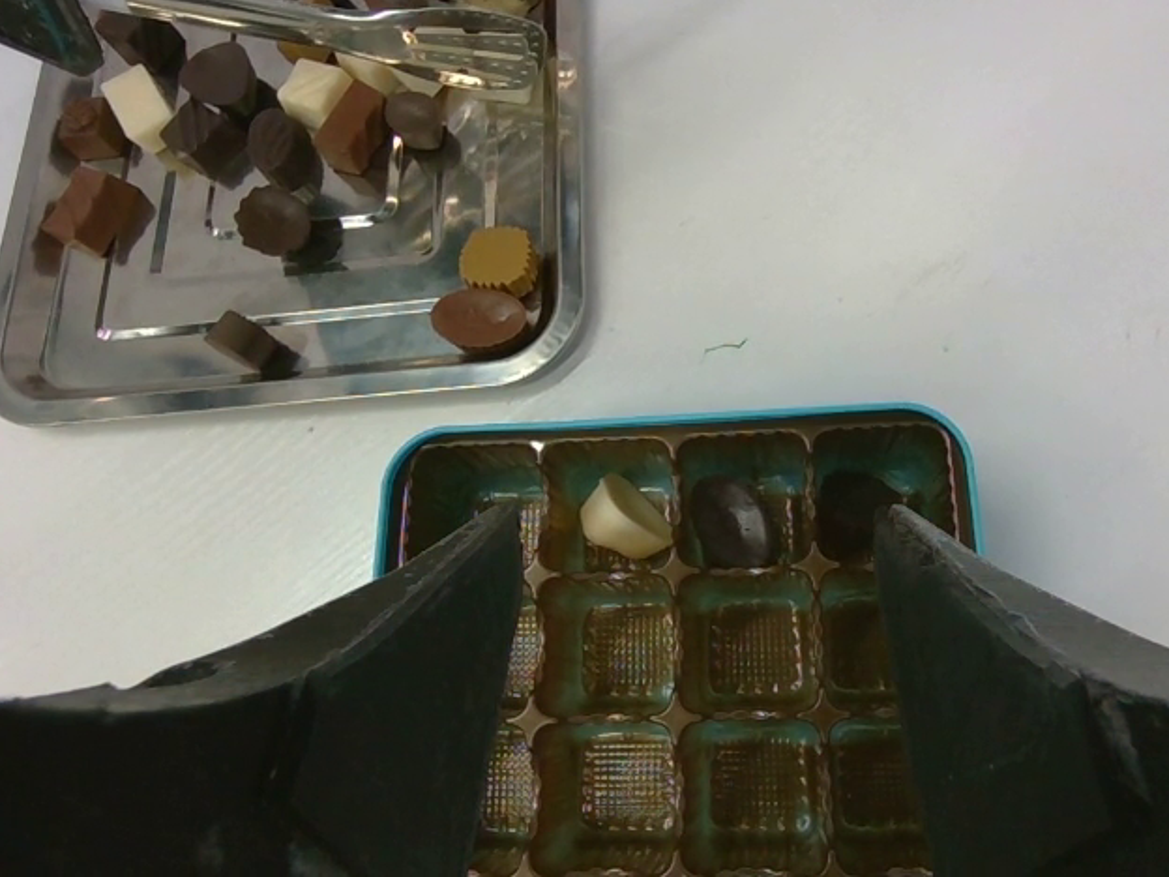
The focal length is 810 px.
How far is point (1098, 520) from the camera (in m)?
0.29
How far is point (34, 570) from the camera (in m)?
0.32
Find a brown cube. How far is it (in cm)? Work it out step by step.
Pixel: (98, 207)
Opposite edges: (74, 247), (117, 179)
Apparent size = sqrt((117 - 74)**2 + (247 - 179)**2) = 80 px
True size ~ 3.5 cm
Depth = focal length * true size / apparent size = 810 * 3.5 / 80 = 35.4 cm
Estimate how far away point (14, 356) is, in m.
0.34
